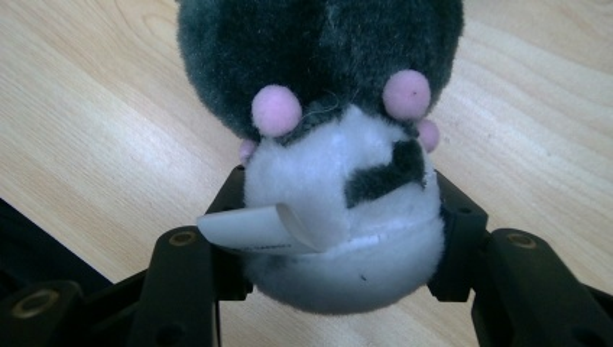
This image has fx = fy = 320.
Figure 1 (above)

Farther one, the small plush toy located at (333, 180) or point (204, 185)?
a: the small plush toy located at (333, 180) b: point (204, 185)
b

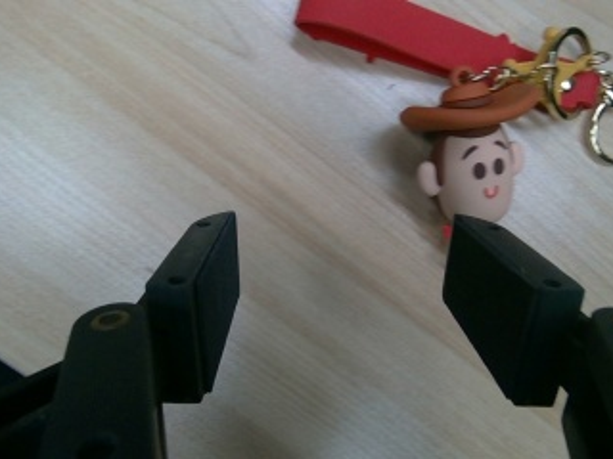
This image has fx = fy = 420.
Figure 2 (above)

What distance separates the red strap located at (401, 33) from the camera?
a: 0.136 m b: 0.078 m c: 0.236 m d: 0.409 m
a

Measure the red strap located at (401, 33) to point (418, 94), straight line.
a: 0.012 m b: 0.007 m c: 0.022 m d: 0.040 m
c

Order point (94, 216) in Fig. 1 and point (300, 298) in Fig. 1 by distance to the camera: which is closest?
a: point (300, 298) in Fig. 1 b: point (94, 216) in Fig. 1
a

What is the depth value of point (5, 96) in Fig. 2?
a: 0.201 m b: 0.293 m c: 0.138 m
c

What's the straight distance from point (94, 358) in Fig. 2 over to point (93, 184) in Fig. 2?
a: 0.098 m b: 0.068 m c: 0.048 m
a

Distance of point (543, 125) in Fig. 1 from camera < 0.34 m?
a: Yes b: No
a

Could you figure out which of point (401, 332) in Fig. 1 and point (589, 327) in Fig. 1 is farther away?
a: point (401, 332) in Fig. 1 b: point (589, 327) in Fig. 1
a

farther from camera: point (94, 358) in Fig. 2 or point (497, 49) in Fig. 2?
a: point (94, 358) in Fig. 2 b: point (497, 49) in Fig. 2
b

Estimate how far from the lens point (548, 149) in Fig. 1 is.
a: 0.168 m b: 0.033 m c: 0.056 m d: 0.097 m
a

